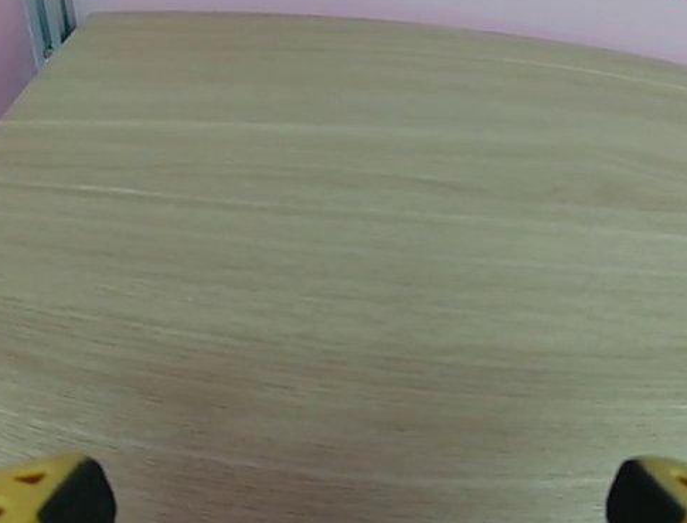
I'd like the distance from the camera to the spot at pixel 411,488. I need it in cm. 19.4 centimeters
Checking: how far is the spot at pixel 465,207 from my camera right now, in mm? 287 millimeters
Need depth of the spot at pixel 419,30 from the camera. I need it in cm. 41.0 centimeters
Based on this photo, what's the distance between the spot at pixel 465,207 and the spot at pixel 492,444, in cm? 12.4 centimeters
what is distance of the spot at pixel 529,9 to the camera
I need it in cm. 40.4 centimeters
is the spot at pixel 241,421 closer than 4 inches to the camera no
